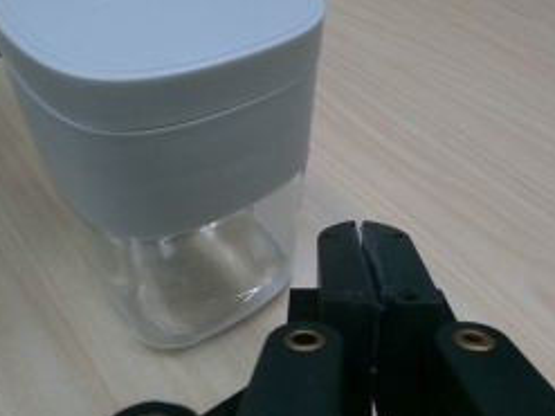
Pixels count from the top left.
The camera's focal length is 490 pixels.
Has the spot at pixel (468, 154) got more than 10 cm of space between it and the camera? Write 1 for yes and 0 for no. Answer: 1
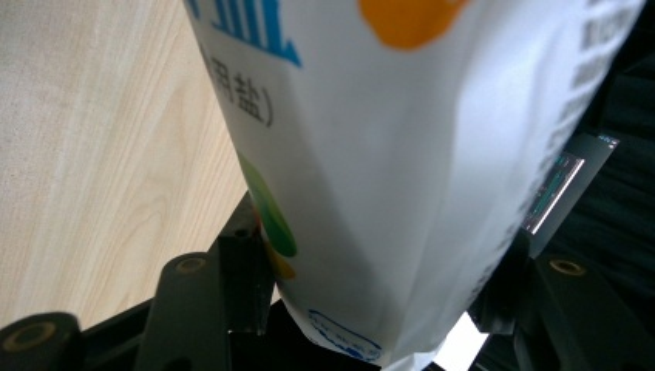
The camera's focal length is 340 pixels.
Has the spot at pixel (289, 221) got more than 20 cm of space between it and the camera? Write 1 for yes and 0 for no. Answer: 0
